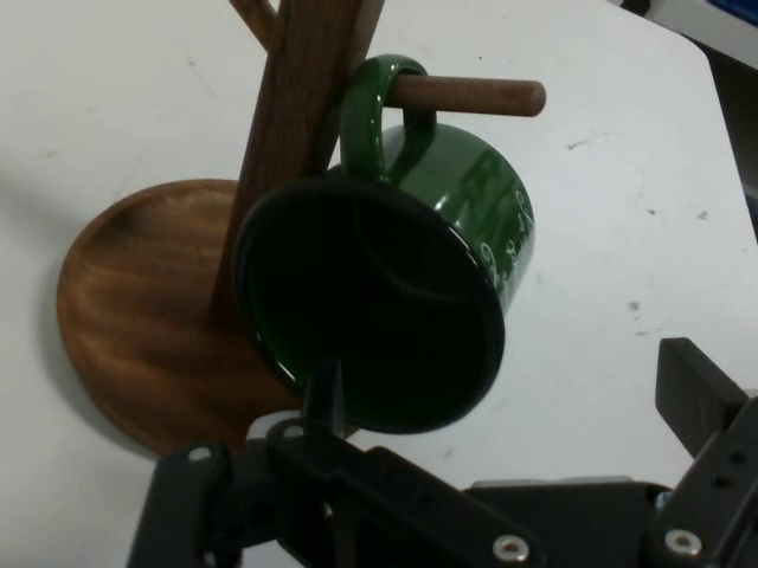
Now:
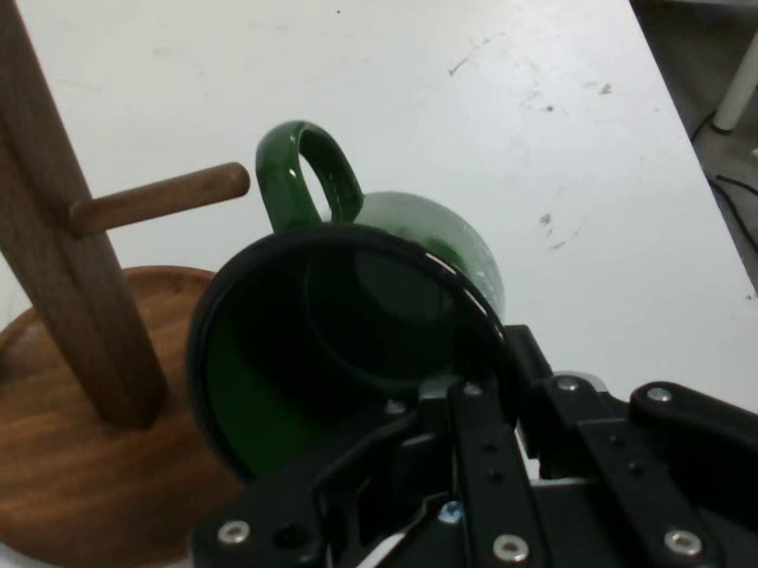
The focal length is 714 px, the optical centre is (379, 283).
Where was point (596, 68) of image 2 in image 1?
[698, 194]
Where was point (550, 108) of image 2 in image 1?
[652, 211]
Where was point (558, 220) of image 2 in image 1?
[644, 311]
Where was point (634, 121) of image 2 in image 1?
[724, 252]
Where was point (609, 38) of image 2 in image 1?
[712, 175]
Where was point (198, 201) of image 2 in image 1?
[490, 106]
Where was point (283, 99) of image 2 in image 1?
hidden
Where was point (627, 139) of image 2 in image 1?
[716, 264]
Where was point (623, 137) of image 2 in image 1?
[713, 262]
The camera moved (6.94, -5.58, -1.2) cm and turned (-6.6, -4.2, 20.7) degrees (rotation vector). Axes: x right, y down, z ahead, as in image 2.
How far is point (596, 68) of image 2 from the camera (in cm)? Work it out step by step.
In image 1: (698, 194)
Lens distortion: small
Corrected for the turn = (698, 194) rotated by (6.6, 4.2, -20.7) degrees = (701, -19)
Disparity in x = 701 − 596 = 105 px
Pixels from centre = 701 − 379 = 322 px
Depth = (focal length × move right − pixels from centre × move ahead) ÷ disparity = (714 × 6.94 − 322 × (-1.2)) ÷ 105 = (4955.16 − (-386.4)) ÷ 105 = 5341.56 ÷ 105 = 50.9 cm
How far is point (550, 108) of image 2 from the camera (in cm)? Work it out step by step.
In image 1: (652, 211)
Lens distortion: small
Corrected for the turn = (652, 211) rotated by (6.6, 4.2, -20.7) degrees = (660, 17)
Disparity in x = 660 − 550 = 110 px
Pixels from centre = 660 − 379 = 281 px
Depth = (focal length × move right − pixels from centre × move ahead) ÷ disparity = (714 × 6.94 − 281 × (-1.2)) ÷ 110 = (4955.16 − (-337.2)) ÷ 110 = 5292.36 ÷ 110 = 48.1 cm
